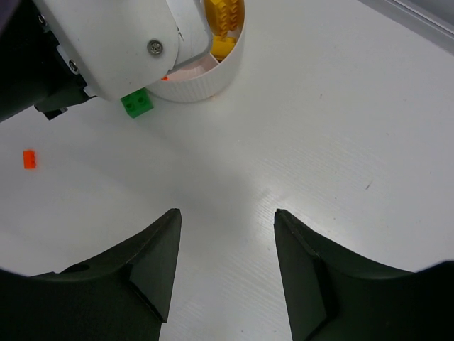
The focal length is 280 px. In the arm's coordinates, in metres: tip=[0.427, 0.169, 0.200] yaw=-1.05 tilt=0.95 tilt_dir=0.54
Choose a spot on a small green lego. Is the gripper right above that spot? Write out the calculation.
Small green lego: at (137, 103)
Going straight down, the gripper lands at: (232, 206)
Gap right in the image ≈ -0.121 m
Gap up in the image ≈ 0.131 m
Image right, in the arm's axes = (cos(yaw), sin(yaw)) = (cos(-1.05), sin(-1.05)) = (0.498, -0.867)
Image up, in the arm's axes = (-sin(yaw), cos(yaw)) = (0.867, 0.498)
Move = gap right · image right + gap up · image up = -0.121 · (0.498, -0.867) + 0.131 · (0.867, 0.498) = (0.053, 0.170) m
Goal = tip + move = (0.427, 0.169) + (0.053, 0.170) = (0.480, 0.339) m
Distance to move = √(0.053² + 0.170²) = 0.178 m
Lined up (within 0.02 m)? 0.178 ≥ 0.02, so no
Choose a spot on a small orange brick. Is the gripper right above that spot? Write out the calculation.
Small orange brick: at (29, 155)
Going straight down, the gripper lands at: (232, 206)
Gap right in the image ≈ -0.269 m
Gap up in the image ≈ 0.067 m
Image right, in the arm's axes = (cos(yaw), sin(yaw)) = (cos(-1.05), sin(-1.05)) = (0.498, -0.867)
Image up, in the arm's axes = (-sin(yaw), cos(yaw)) = (0.867, 0.498)
Move = gap right · image right + gap up · image up = -0.269 · (0.498, -0.867) + 0.067 · (0.867, 0.498) = (-0.076, 0.267) m
Goal = tip + move = (0.427, 0.169) + (-0.076, 0.267) = (0.351, 0.436) m
Distance to move = √((-0.076)² + 0.267²) = 0.278 m
Lined up (within 0.02 m)? 0.278 ≥ 0.02, so no
